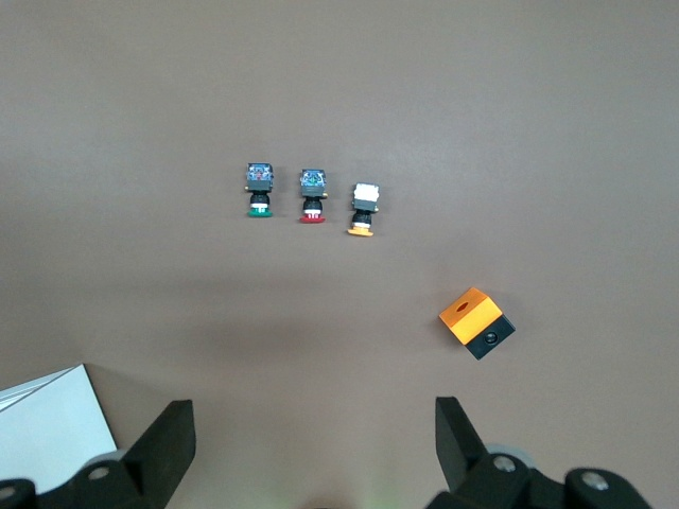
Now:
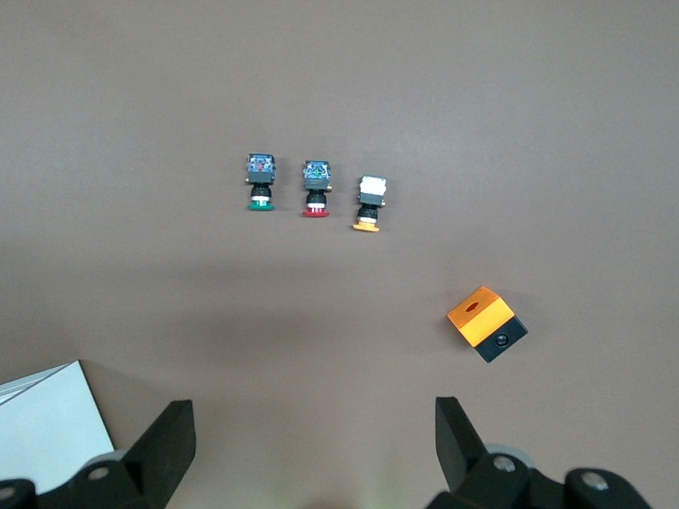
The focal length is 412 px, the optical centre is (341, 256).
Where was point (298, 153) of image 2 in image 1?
[295, 162]
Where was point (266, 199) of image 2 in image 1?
[265, 206]
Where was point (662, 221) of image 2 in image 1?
[640, 223]
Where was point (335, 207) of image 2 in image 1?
[331, 213]
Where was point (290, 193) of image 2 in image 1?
[287, 200]
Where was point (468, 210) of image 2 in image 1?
[457, 215]
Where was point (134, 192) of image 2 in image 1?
[137, 200]
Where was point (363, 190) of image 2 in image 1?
[357, 196]
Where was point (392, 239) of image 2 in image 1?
[385, 243]
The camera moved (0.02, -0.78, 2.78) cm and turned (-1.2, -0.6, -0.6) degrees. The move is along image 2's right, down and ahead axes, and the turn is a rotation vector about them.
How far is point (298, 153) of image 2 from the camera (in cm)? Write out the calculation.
Match in image 1: (295, 162)
Lens distortion: small
With the camera's turn undone = (295, 162) rotated by (1.2, 0.6, 0.6) degrees = (300, 153)
Parallax in x = 300 - 298 = 2 px, too small to triangulate
Estimated depth ≈ 60.0 cm
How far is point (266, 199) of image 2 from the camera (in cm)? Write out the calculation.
Match in image 1: (265, 206)
Lens distortion: small
With the camera's turn undone = (265, 206) rotated by (1.2, 0.6, 0.6) degrees = (270, 197)
Parallax in x = 270 - 266 = 4 px, too small to triangulate
Estimated depth ≈ 58.4 cm
